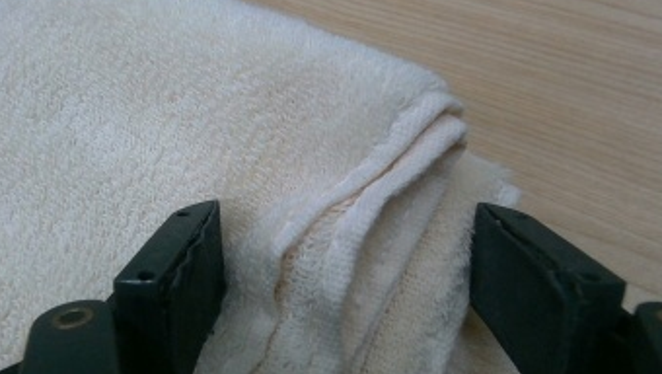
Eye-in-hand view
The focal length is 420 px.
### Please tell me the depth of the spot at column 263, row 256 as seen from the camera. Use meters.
0.079 meters.

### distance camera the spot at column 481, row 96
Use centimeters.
14.4 centimeters.

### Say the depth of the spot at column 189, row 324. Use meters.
0.069 meters.

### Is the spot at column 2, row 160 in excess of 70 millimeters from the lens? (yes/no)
Yes.

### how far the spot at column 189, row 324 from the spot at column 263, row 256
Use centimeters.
1.8 centimeters.

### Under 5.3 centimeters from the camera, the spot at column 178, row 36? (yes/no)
No.

